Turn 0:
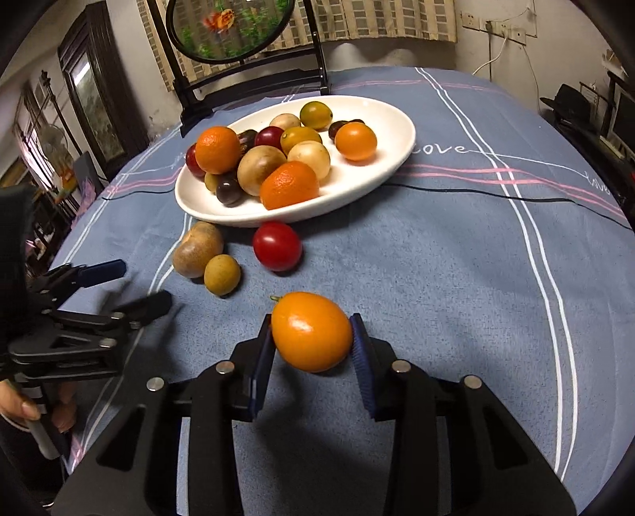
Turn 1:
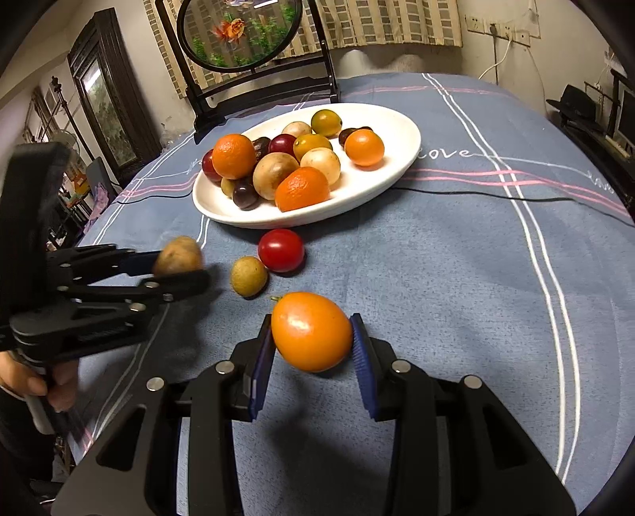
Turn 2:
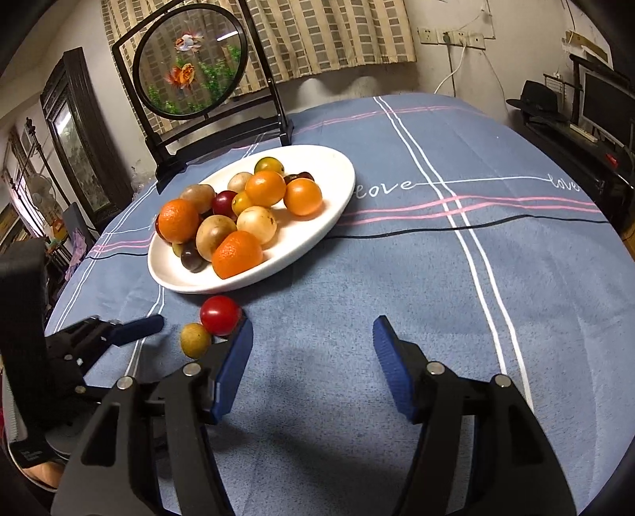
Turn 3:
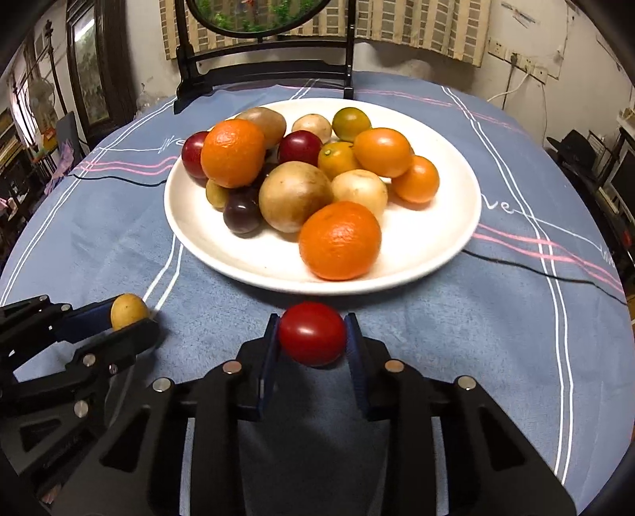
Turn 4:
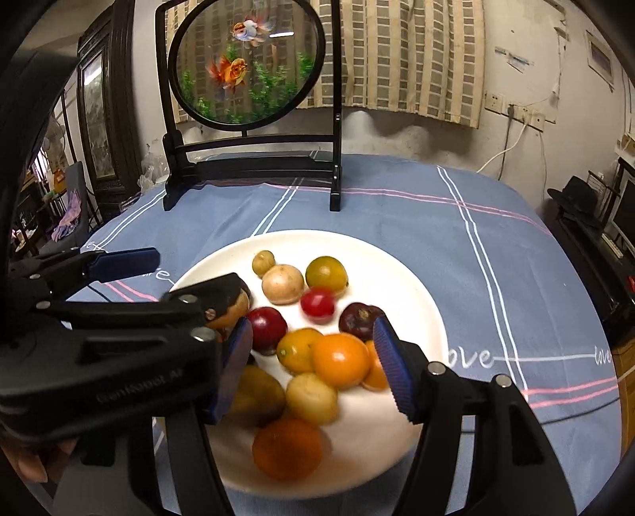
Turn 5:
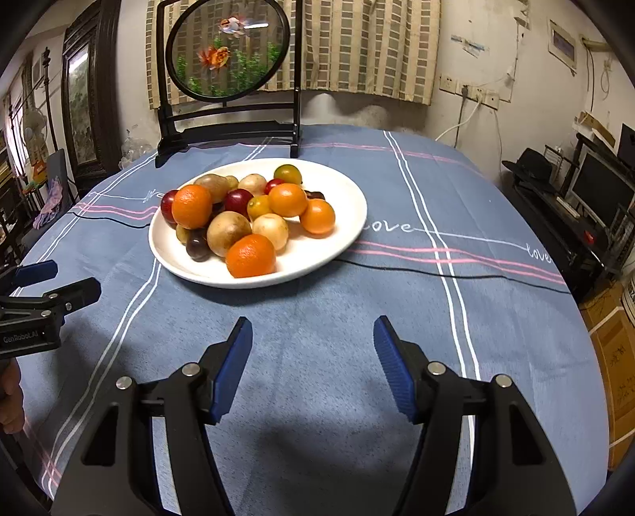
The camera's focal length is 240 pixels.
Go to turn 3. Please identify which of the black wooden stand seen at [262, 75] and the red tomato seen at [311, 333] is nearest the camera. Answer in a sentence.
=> For the black wooden stand seen at [262, 75] versus the red tomato seen at [311, 333], closer to the camera is the red tomato.
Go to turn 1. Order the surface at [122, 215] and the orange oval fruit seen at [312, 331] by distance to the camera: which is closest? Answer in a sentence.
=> Of the two, the surface at [122, 215] and the orange oval fruit seen at [312, 331], the one nearest the camera is the orange oval fruit seen at [312, 331].
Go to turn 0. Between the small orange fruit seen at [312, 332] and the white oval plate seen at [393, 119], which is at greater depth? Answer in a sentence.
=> When the small orange fruit seen at [312, 332] and the white oval plate seen at [393, 119] are compared by camera distance, the farther is the white oval plate.
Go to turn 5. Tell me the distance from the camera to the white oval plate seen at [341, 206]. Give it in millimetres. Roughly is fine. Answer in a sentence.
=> The white oval plate seen at [341, 206] lies at roughly 294 mm from the camera.
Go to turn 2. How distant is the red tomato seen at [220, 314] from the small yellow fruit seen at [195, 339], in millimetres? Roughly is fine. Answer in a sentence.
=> The actual distance between the small yellow fruit seen at [195, 339] and the red tomato seen at [220, 314] is close to 29 mm.
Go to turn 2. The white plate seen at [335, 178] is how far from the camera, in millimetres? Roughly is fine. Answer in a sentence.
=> The distance from the camera to the white plate seen at [335, 178] comes out to 258 mm.
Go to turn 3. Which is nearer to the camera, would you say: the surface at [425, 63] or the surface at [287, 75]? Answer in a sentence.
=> From the camera's viewpoint, the closer of the surface at [425, 63] and the surface at [287, 75] is the surface at [287, 75].
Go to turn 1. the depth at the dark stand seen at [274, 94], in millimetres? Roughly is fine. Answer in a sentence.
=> The distance from the camera to the dark stand seen at [274, 94] comes out to 462 mm.
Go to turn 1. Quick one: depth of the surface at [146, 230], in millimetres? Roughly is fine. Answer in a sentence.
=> The depth of the surface at [146, 230] is 281 mm.
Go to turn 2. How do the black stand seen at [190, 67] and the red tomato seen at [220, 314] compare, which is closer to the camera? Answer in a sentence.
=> Measured from the camera, the closer of the black stand seen at [190, 67] and the red tomato seen at [220, 314] is the red tomato.
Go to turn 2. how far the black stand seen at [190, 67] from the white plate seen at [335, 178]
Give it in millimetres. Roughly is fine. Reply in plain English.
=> Straight-line distance, the black stand seen at [190, 67] to the white plate seen at [335, 178]: 461 mm.
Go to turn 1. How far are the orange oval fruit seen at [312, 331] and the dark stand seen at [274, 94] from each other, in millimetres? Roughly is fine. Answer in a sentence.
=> The real-world distance between the orange oval fruit seen at [312, 331] and the dark stand seen at [274, 94] is approximately 555 mm.
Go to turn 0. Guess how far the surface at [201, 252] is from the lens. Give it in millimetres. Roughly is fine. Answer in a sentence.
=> Relative to the camera, the surface at [201, 252] sits at a depth of 161 mm.
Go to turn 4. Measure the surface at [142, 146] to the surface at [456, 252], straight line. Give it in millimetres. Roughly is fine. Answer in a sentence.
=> The surface at [142, 146] and the surface at [456, 252] sit about 1742 mm from each other.
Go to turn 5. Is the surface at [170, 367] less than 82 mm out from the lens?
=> No.
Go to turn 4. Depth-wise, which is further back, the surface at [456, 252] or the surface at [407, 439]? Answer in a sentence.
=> Between the surface at [456, 252] and the surface at [407, 439], the one lying at greater depth is the surface at [456, 252].
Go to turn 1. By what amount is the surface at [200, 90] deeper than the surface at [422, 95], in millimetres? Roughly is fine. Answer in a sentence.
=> Depth-wise, the surface at [200, 90] exceeds the surface at [422, 95] by 129 mm.
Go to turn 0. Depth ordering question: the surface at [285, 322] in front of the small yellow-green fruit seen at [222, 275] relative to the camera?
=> Yes.
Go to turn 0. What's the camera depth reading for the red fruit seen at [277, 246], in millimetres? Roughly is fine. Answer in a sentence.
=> Measured from the camera, the red fruit seen at [277, 246] is 149 mm away.
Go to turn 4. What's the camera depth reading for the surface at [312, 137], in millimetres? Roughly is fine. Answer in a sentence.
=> The surface at [312, 137] sits 383 mm from the camera.
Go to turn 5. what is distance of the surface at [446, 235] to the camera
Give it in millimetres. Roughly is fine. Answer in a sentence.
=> The camera is separated from the surface at [446, 235] by 266 mm.
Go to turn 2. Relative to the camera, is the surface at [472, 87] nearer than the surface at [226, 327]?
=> No.
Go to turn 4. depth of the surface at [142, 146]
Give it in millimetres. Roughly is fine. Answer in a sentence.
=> The distance from the camera to the surface at [142, 146] comes out to 1174 mm.
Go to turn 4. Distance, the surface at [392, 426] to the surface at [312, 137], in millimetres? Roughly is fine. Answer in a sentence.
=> The Euclidean distance from the surface at [392, 426] to the surface at [312, 137] measures 413 mm.
